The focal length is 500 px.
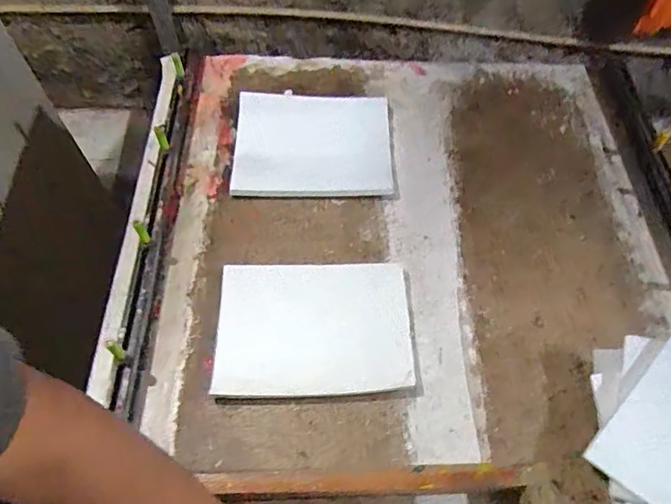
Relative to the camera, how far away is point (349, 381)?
63.9 cm

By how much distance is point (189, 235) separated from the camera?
783 mm

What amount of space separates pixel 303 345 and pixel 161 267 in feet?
0.780

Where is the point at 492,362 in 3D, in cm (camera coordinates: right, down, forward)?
(21.8, 15.5, 67.2)

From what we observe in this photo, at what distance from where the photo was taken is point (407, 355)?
0.657 metres

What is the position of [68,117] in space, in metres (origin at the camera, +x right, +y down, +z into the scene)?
(-0.893, -0.439, 1.763)

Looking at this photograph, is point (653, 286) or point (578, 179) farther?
point (578, 179)

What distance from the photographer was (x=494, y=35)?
5.573 feet

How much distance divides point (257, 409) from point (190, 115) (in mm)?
531

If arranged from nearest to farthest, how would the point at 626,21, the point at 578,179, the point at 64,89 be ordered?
1. the point at 578,179
2. the point at 626,21
3. the point at 64,89

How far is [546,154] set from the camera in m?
0.893

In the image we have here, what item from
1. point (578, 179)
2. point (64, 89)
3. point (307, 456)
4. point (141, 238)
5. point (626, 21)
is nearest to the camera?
point (307, 456)

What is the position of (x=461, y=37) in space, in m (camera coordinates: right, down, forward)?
(0.415, -0.689, 1.701)

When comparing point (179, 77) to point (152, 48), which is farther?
point (152, 48)

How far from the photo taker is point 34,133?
1.205 meters

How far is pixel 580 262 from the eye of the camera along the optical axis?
764 millimetres

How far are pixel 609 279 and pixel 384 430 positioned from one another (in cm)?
41.6

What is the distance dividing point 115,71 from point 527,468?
5.603 ft

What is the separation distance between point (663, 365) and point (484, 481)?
0.881 feet

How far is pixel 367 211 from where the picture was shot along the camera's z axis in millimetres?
815

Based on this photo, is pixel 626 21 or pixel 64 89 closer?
pixel 626 21

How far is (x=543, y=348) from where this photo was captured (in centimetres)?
68.3

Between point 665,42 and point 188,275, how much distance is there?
1.680m
